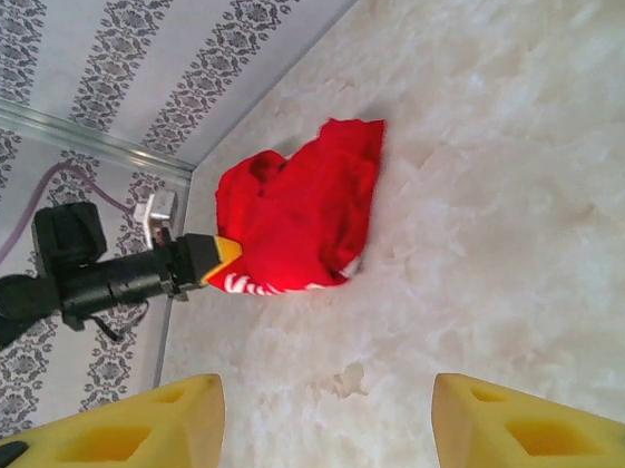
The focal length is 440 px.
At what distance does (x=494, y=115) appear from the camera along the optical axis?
1.000 feet

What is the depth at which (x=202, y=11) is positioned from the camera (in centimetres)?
59.6

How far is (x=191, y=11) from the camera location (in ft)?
1.959

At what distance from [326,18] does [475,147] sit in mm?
367

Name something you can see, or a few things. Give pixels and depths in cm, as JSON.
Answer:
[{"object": "shirt", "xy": [298, 214], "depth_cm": 39.9}]

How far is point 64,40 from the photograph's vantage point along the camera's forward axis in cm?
65.7

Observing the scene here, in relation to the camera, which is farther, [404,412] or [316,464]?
[316,464]

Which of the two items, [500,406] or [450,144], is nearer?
[500,406]

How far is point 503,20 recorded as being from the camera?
31.8 cm

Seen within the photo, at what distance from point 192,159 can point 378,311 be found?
27.67 inches

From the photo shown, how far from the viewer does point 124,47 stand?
0.662 m

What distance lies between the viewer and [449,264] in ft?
1.004

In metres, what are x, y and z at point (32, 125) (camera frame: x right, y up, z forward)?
(-0.517, 0.201, 0.816)

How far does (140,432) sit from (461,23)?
15.02 inches

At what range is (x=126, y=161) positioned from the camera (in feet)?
2.965

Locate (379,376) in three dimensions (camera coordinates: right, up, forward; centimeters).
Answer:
(5.2, -10.9, 33.6)

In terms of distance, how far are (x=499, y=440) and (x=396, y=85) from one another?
1.277ft

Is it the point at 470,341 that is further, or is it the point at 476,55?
the point at 476,55
